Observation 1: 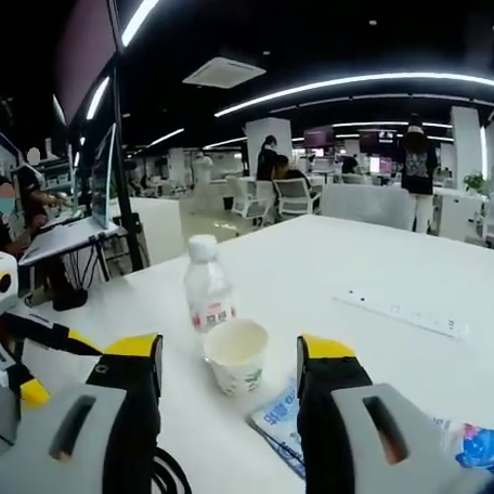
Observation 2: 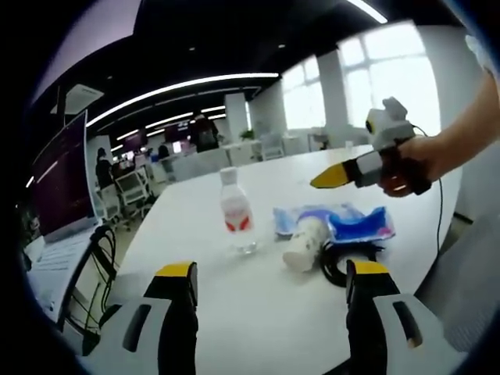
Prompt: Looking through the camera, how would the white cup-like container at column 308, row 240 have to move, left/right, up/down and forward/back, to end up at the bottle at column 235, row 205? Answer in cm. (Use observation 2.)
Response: Left: 12.3 cm, up: 5.6 cm, forward: 2.8 cm

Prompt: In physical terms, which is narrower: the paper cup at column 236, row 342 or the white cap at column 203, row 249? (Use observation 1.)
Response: The white cap

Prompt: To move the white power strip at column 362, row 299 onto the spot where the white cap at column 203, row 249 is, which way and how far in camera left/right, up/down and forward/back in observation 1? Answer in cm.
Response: Left: 28.9 cm, up: 10.8 cm, back: 13.1 cm

